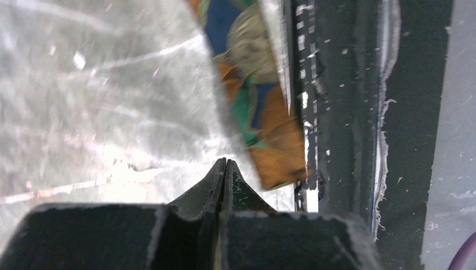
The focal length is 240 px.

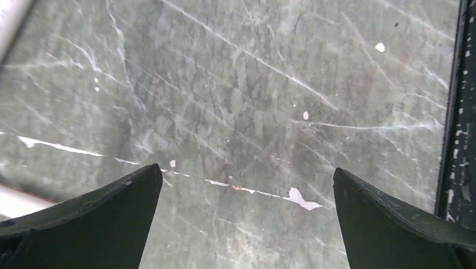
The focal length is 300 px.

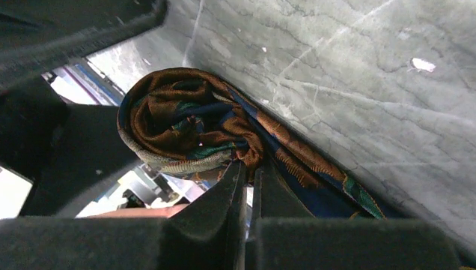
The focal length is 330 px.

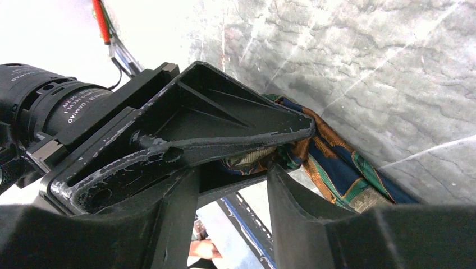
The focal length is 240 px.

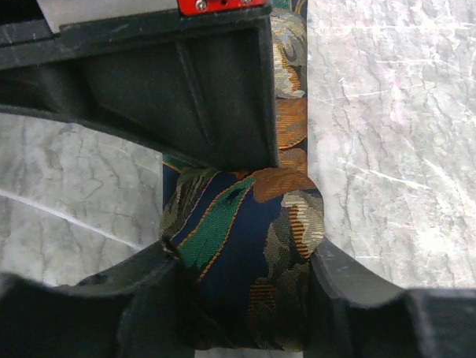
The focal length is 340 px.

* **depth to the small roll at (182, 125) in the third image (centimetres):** 14
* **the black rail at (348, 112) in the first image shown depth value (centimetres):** 19
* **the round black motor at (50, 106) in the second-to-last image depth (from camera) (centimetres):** 14
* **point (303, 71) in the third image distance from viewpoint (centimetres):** 9
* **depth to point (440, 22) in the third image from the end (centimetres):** 5
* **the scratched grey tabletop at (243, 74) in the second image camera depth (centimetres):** 32
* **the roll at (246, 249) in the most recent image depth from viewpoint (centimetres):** 11
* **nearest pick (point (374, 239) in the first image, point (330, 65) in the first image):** point (330, 65) in the first image
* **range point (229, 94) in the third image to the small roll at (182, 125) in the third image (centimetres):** 2
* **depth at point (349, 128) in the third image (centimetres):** 10
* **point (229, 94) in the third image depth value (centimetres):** 13
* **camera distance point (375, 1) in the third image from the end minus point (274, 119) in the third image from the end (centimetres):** -7
